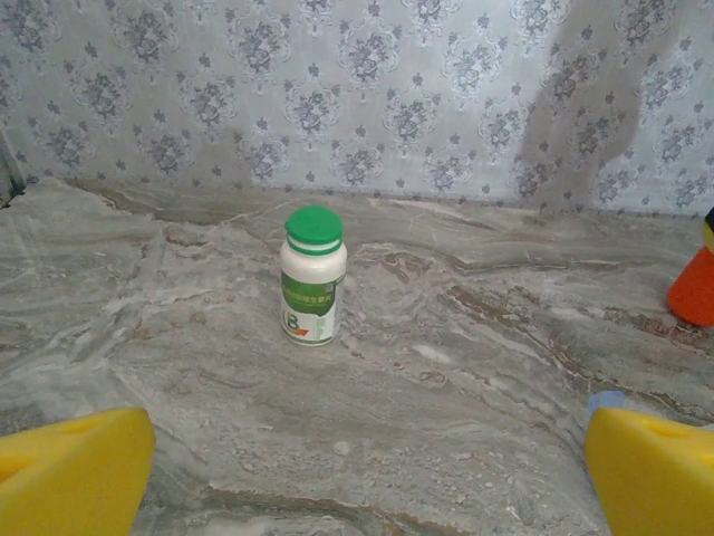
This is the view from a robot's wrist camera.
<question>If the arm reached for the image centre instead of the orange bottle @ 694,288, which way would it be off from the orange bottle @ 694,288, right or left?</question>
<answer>left</answer>
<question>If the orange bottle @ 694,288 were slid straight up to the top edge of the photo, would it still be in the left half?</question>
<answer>no</answer>
